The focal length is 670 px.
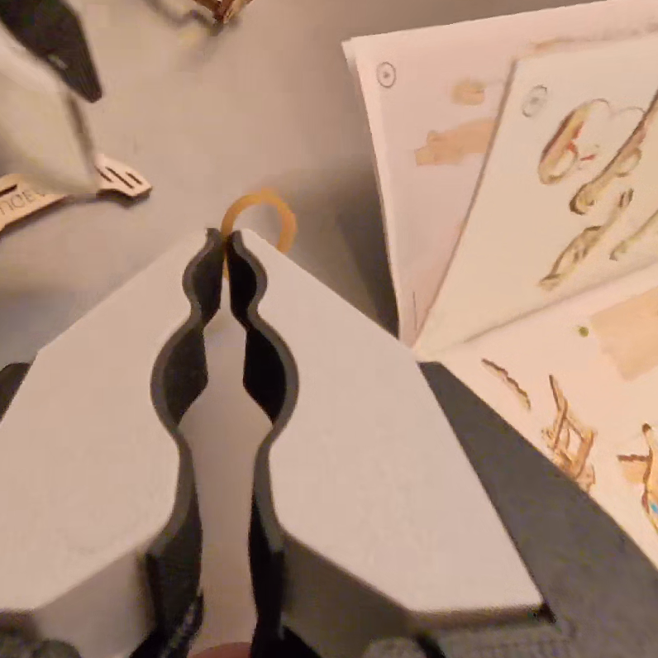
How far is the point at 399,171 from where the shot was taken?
6.88 inches

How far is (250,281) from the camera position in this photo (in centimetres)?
11.9

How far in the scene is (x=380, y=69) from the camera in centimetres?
16.9

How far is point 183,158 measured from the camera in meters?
0.182

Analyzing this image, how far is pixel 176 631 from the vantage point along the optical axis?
0.462 feet

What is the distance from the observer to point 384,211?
0.174m

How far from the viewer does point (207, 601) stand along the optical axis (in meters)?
0.148

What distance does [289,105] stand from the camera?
204 mm
